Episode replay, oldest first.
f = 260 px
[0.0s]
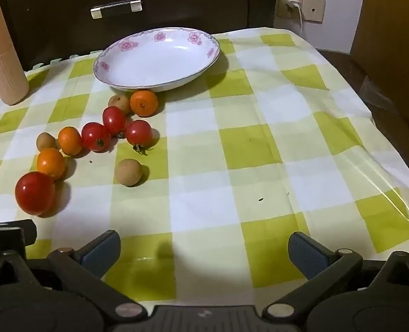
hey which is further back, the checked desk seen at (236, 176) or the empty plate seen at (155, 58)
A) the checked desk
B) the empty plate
B) the empty plate

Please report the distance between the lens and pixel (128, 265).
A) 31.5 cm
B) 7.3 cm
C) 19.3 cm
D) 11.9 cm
C) 19.3 cm

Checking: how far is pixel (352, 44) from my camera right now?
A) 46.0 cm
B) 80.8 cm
B) 80.8 cm

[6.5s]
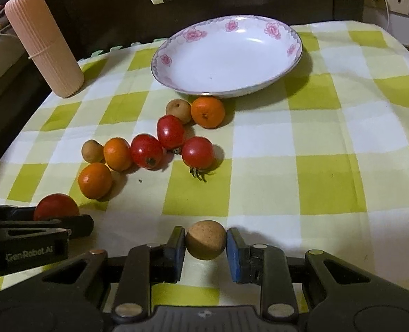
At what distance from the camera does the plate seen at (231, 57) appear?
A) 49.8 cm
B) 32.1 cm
B) 32.1 cm

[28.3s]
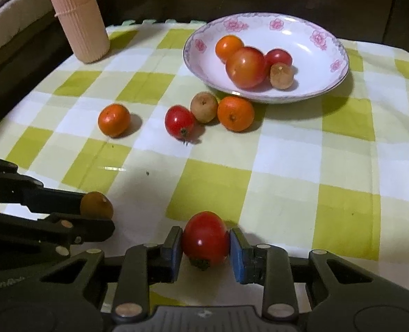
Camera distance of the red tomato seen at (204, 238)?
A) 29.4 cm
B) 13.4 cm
B) 13.4 cm

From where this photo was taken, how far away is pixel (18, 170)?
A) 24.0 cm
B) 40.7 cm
A) 24.0 cm

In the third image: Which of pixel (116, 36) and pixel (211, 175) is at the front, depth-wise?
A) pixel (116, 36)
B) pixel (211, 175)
B) pixel (211, 175)

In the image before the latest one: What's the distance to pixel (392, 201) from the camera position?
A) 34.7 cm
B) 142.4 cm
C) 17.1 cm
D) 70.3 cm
C) 17.1 cm

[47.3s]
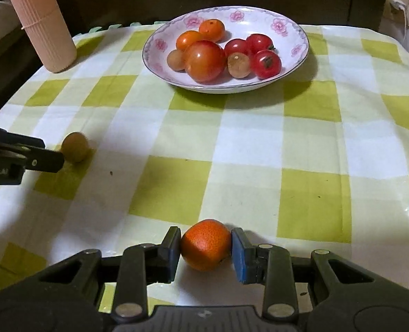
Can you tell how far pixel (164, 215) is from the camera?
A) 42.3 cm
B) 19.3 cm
B) 19.3 cm

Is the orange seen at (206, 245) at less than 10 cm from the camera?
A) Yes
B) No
B) No

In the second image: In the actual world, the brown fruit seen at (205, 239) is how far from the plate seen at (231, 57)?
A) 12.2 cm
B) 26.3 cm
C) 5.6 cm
B) 26.3 cm

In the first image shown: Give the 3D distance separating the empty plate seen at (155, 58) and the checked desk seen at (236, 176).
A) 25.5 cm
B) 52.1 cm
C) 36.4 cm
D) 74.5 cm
A) 25.5 cm

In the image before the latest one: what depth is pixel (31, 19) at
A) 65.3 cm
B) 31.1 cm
B) 31.1 cm

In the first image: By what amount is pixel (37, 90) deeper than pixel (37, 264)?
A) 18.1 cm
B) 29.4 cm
B) 29.4 cm

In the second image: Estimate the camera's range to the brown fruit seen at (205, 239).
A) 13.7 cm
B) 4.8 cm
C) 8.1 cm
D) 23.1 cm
A) 13.7 cm

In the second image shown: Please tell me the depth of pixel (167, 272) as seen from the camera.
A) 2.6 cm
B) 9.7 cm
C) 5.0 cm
B) 9.7 cm

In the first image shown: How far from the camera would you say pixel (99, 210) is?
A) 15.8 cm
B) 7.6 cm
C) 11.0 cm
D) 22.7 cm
D) 22.7 cm

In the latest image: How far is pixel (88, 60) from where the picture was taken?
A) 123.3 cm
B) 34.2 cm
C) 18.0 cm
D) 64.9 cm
B) 34.2 cm

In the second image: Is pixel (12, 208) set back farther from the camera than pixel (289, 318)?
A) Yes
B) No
A) Yes

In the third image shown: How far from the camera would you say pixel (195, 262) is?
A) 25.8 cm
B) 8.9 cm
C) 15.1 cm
C) 15.1 cm

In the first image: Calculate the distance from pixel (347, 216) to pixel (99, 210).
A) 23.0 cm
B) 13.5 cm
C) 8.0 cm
A) 23.0 cm

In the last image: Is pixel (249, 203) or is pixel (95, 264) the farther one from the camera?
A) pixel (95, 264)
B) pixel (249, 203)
B) pixel (249, 203)

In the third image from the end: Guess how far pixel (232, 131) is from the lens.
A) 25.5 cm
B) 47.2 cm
A) 25.5 cm

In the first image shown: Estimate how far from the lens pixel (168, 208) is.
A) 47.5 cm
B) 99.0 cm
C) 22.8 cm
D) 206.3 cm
C) 22.8 cm

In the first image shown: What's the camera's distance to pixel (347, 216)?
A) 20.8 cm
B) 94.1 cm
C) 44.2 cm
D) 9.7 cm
A) 20.8 cm

